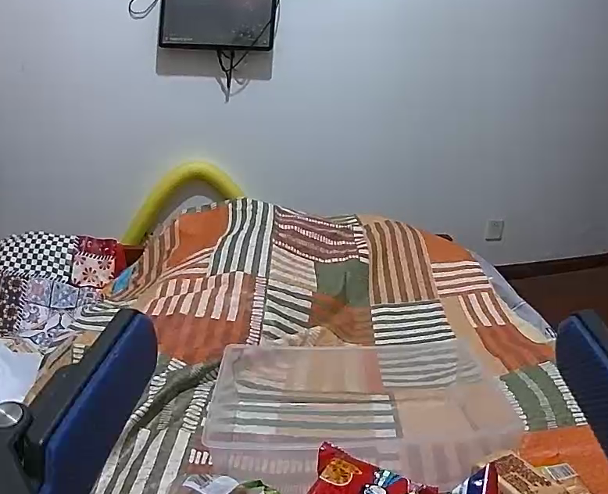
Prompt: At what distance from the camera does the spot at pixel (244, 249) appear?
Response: 33.5 in.

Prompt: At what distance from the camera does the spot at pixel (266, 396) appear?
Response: 20.6 in.

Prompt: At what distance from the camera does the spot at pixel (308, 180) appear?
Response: 70.7 in.

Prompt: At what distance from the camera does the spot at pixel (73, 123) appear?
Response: 61.2 in.

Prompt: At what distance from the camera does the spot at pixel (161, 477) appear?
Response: 15.2 in.

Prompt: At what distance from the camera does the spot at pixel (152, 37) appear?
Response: 58.9 in.

